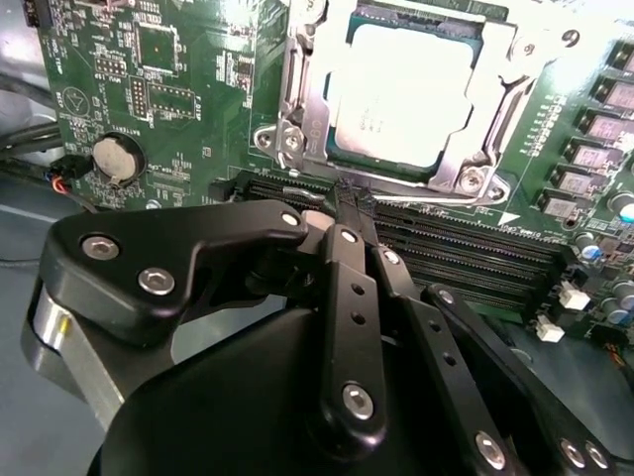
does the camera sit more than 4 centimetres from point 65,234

yes

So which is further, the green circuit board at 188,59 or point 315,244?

the green circuit board at 188,59

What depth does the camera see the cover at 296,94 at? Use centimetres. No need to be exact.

14 centimetres

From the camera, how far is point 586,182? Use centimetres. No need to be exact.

14 centimetres

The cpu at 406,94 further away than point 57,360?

yes

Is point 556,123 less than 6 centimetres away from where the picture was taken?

no

